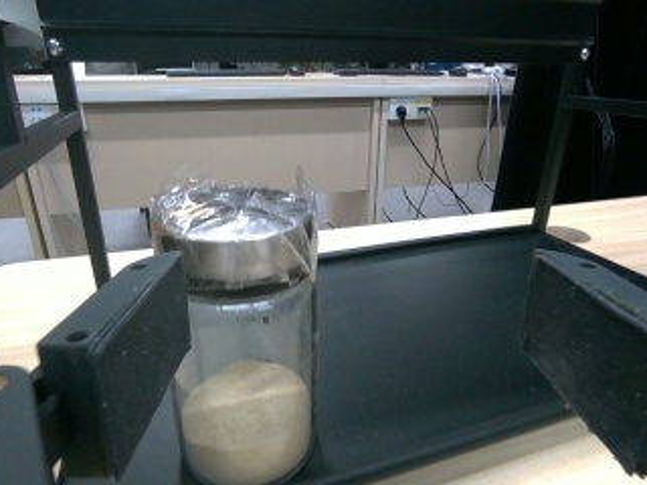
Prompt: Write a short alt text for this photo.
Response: A silver-lidded jar on a black shelf, seen from between a gripper's jaws.

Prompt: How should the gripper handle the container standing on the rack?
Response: Grip it gently and keep it upright.

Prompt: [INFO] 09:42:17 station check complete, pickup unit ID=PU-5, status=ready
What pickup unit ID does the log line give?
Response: The pickup unit ID is PU-5.

Prompt: Camera distance of the surface at <312, 182>? Round it. Reply in plain English.
Response: I'd estimate 65 inches.

Prompt: What's the camera's distance to the sand jar seen at <241, 344>? Round it. Reply in plain English.
Response: Looks like 6 inches.

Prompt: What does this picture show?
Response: A clear jar with a silver lid, partly filled with tan powder or grains, stands on a black rack between two dark gripper jaws, with desks and cables behind.

